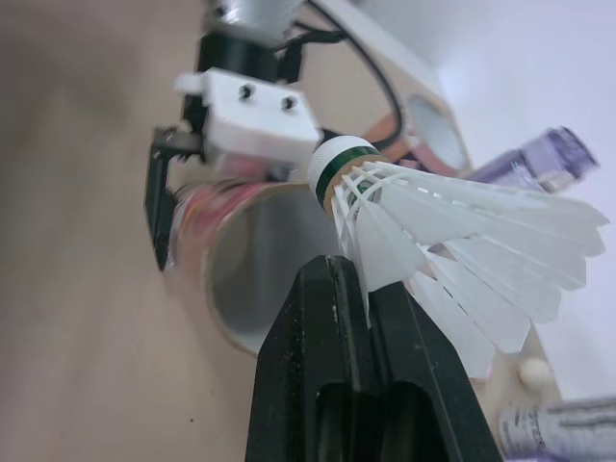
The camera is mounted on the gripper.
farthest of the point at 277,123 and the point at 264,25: point at 264,25
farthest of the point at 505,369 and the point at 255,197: point at 505,369
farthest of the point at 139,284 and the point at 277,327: point at 139,284
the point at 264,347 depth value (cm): 6.6
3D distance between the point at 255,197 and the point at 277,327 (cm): 7.5
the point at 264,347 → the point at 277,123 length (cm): 10.8
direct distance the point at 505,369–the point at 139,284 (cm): 44.8
